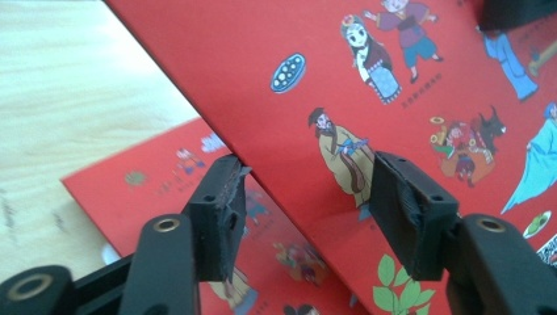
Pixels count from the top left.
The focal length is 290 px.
- What distance is the spot at (66,166) from the camera at in cm? Roughly is fine.
- 20 centimetres
- Which is nearer to the camera, would you say: the spot at (175,231) or the spot at (335,45)?
- the spot at (175,231)
- Please tell me the depth of the spot at (22,109) as seen from the camera. (in cm) Roughly is fine.
- 22 centimetres
